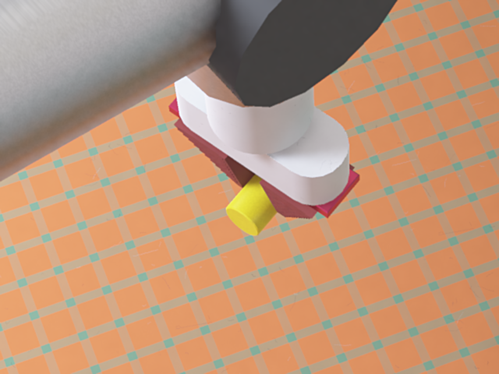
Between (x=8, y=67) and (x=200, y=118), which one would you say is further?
(x=200, y=118)

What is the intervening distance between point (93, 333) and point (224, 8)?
1.385 feet

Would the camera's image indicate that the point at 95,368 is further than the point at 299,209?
Yes

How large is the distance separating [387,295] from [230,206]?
0.664 ft

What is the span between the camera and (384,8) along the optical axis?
756mm

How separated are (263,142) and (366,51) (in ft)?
1.124

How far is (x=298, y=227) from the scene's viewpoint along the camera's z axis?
3.675 feet

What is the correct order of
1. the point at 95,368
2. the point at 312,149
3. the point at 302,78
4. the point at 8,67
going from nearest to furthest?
the point at 8,67, the point at 302,78, the point at 312,149, the point at 95,368

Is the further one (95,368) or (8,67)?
(95,368)

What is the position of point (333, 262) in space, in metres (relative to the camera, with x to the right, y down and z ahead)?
(0.047, 0.042, 1.110)

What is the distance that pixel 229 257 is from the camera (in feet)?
3.650

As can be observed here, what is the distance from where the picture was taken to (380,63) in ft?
3.831

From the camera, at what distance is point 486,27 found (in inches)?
46.38

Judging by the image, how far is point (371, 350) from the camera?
3.565 feet

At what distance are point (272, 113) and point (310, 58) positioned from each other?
0.079 meters

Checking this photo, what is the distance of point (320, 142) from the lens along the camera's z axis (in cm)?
85.5

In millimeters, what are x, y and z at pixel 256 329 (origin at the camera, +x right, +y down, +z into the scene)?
(4, 78, 1093)

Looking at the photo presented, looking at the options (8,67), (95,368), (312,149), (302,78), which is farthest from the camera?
(95,368)

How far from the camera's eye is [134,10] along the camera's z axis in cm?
68.3

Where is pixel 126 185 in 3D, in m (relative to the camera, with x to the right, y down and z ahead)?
(-0.070, -0.001, 1.133)

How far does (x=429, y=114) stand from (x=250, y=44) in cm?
46.4

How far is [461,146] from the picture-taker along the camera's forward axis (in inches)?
44.97

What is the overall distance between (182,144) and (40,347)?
0.479 ft
